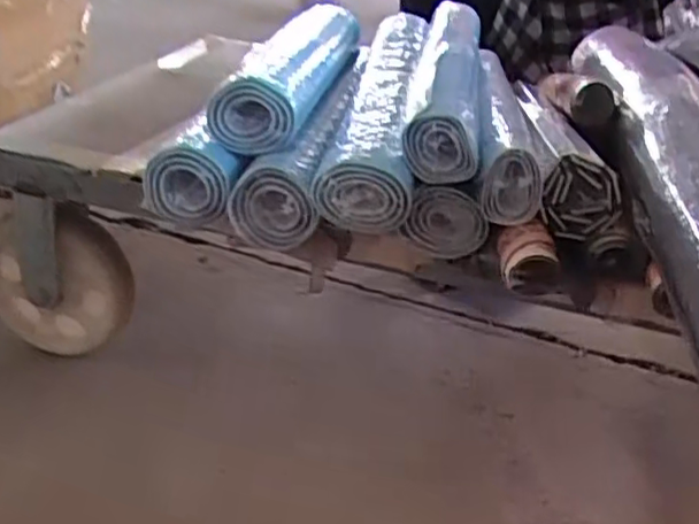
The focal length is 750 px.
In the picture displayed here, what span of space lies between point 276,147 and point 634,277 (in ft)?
1.15

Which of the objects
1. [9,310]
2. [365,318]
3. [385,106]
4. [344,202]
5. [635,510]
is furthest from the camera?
[365,318]

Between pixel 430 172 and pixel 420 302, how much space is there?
589mm

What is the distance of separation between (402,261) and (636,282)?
21.9 cm

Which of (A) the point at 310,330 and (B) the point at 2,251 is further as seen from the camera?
(A) the point at 310,330

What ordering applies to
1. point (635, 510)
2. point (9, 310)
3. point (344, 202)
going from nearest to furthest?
point (344, 202), point (635, 510), point (9, 310)

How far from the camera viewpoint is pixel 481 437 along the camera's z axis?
0.94 metres

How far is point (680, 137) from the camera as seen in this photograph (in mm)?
640

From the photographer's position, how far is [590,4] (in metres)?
1.35

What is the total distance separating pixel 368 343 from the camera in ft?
3.47

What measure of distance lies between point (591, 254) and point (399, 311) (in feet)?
1.79

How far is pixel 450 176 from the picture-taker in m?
0.67

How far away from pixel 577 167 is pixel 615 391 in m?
0.51

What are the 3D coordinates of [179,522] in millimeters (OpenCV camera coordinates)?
(-169, 260, 742)

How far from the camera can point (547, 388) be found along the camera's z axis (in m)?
1.06

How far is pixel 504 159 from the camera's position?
646 mm

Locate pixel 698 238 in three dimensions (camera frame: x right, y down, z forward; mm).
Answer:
(243, -16, 521)

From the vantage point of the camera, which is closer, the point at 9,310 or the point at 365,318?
the point at 9,310

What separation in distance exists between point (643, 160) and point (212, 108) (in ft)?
1.30

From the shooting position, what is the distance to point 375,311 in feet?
3.92

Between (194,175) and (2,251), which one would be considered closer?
(194,175)

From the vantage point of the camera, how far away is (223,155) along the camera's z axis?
702 mm

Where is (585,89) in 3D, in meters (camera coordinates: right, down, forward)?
(0.256, -0.188, 0.811)
